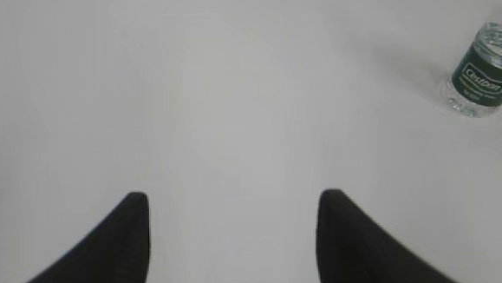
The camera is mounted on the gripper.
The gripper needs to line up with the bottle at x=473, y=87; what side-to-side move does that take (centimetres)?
For the bottle at x=473, y=87: 24.4 cm right.
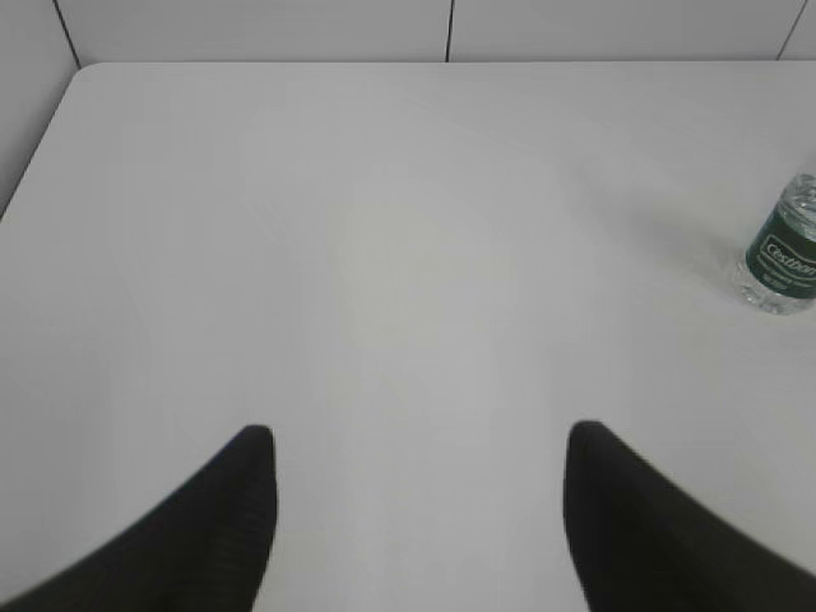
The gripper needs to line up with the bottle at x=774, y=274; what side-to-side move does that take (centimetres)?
For the bottle at x=774, y=274: 24.5 cm right.
